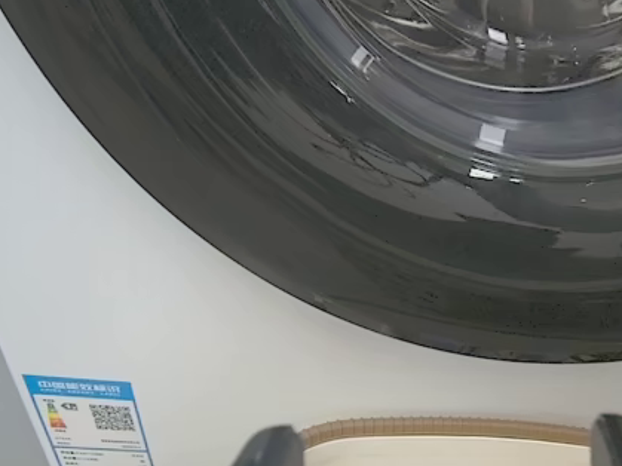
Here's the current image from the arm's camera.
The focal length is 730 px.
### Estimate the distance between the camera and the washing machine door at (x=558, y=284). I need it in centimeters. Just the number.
35.0

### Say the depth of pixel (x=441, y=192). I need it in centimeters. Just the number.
34.7

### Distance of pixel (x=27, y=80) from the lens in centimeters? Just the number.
35.1

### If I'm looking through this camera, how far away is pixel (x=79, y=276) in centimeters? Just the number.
41.6

